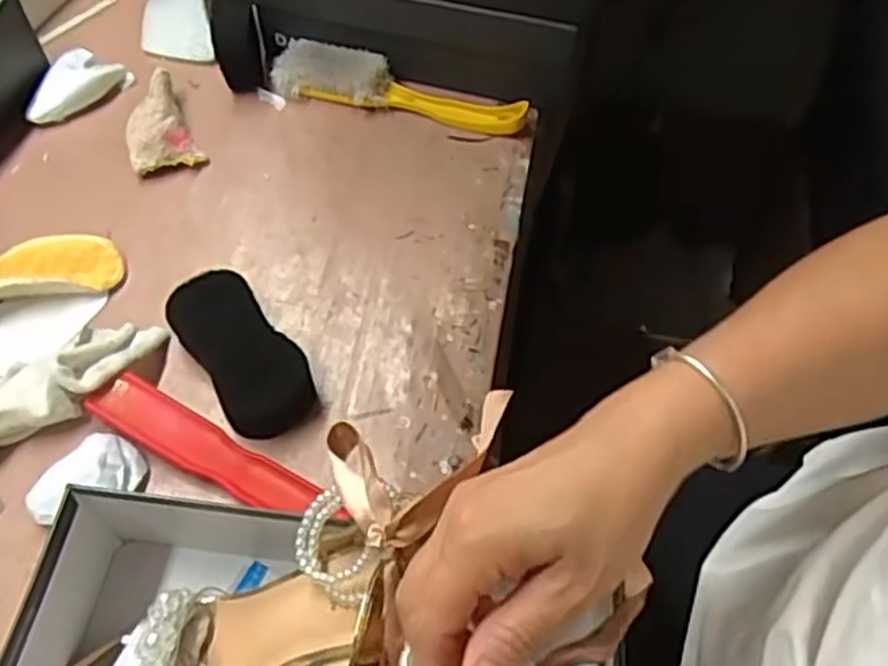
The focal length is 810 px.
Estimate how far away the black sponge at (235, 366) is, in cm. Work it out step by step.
Endpoints: (198, 275), (294, 431)
Physical size: about 12.9 cm
Size in the image = sqrt((294 - 198)^2 + (431 - 275)^2) = 183 px
Distance from the camera = focal length * physical size / size in the image = 810 * 12.9 / 183 = 57.1 cm
